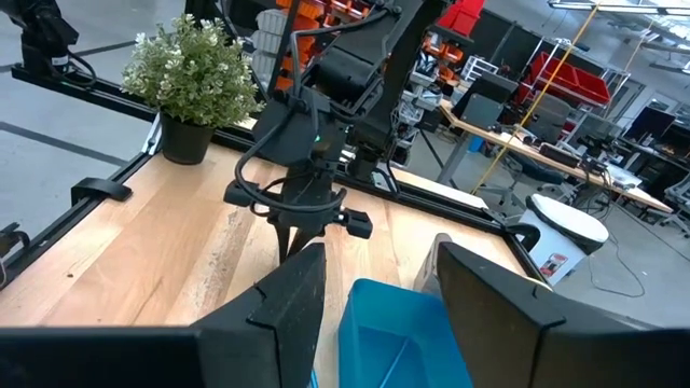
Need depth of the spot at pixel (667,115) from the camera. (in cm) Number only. 453.8
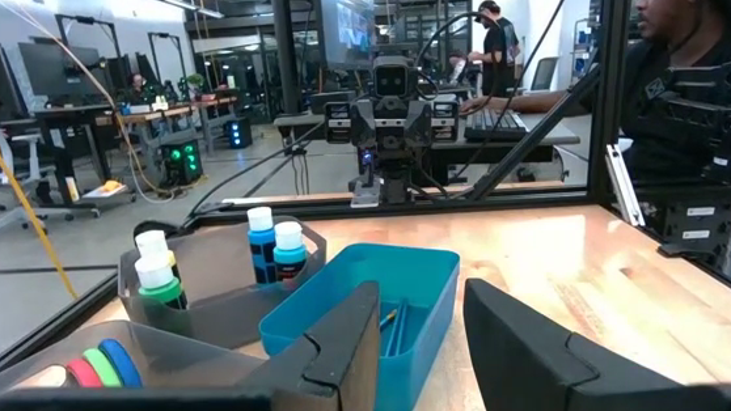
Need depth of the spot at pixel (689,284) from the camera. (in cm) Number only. 45.4
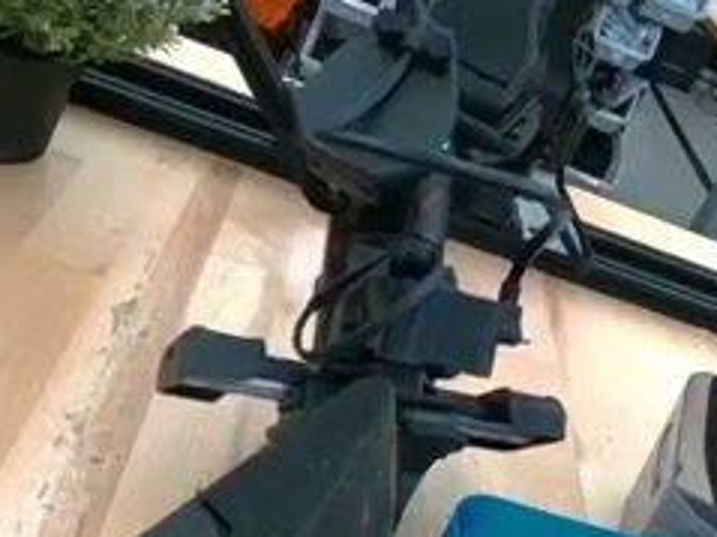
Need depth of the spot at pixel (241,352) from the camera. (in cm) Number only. 42.5
